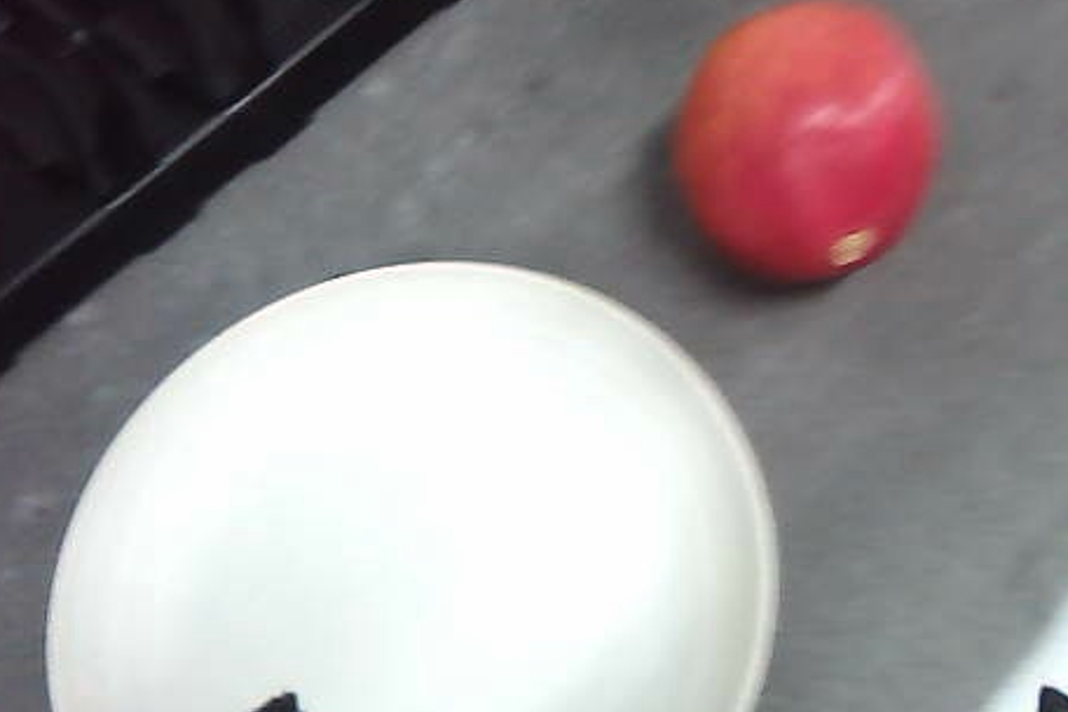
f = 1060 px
the pomegranate at pixel x=806, y=139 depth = 30 centimetres
camera-to-plate at pixel x=420, y=598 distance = 32 centimetres
width (the pomegranate at pixel x=806, y=139) = 8 centimetres
